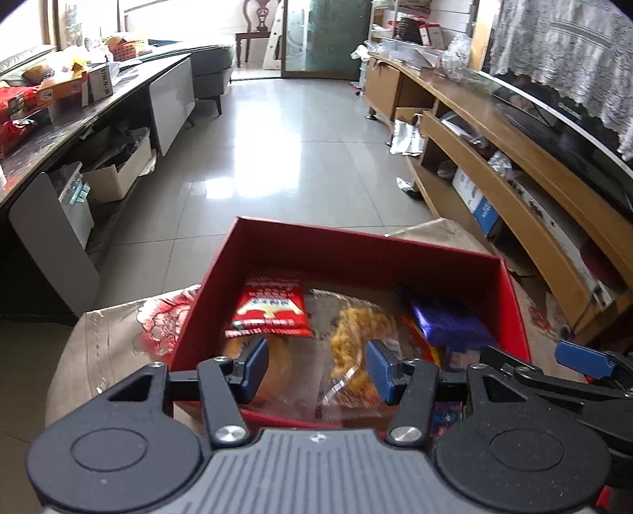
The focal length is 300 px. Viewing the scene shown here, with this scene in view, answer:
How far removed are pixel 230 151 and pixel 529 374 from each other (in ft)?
3.839

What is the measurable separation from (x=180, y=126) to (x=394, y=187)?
2.804 feet

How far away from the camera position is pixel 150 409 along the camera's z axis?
0.201ft

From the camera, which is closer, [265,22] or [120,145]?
[120,145]

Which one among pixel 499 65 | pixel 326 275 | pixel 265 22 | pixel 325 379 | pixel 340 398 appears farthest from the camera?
pixel 265 22

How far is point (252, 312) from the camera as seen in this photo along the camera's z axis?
21.4 cm

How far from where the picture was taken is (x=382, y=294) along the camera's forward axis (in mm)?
302

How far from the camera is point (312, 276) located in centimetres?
30.6

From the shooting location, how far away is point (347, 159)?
42.88 inches

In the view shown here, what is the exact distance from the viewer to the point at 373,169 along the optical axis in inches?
41.31

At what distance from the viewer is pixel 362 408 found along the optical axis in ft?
0.579

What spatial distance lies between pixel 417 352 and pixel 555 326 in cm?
45.1

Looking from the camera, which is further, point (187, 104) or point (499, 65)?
point (187, 104)

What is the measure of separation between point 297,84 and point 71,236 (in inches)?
79.39

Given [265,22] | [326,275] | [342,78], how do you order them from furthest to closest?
[265,22], [342,78], [326,275]

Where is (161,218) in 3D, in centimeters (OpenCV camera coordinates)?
(-44.8, -11.6, 77.8)

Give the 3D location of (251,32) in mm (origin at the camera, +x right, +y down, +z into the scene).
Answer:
(-669, -2337, 2395)

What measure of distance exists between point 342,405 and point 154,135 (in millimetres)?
929

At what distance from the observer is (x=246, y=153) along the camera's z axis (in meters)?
1.083

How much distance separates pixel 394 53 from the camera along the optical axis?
0.968 metres

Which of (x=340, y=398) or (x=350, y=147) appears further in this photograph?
(x=350, y=147)

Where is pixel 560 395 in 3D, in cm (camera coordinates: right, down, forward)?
(10.3, 5.6, 8.3)

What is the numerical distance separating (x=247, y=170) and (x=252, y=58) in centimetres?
240.4
